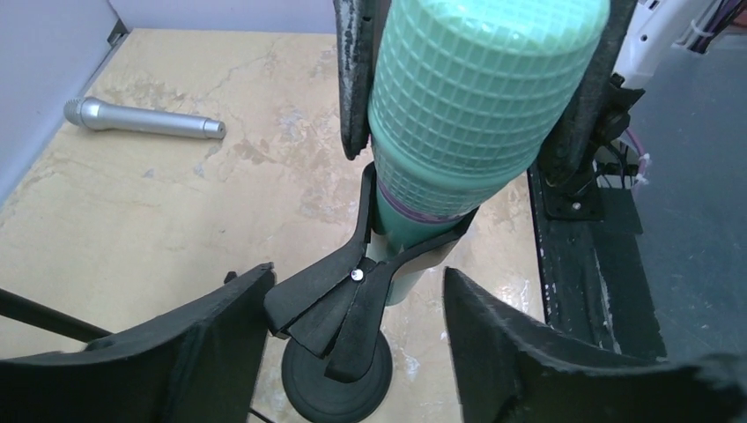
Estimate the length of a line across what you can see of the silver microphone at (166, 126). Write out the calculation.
Real size ≈ 23.5 cm
Opposite edges: (63, 108), (224, 136)
Size in pixels = √((224 - 63)² + (136 - 108)²) = 163 px
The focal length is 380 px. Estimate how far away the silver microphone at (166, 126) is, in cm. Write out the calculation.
Distance = focal length × real size / size in pixels = 380 × 23.5 / 163 = 54.8 cm
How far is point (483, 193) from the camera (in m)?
0.09
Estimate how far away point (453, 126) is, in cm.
6.9
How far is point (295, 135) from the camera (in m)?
0.56
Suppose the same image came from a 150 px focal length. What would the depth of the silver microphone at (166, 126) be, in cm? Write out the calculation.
Distance = focal length × real size / size in pixels = 150 × 23.5 / 163 = 21.6 cm
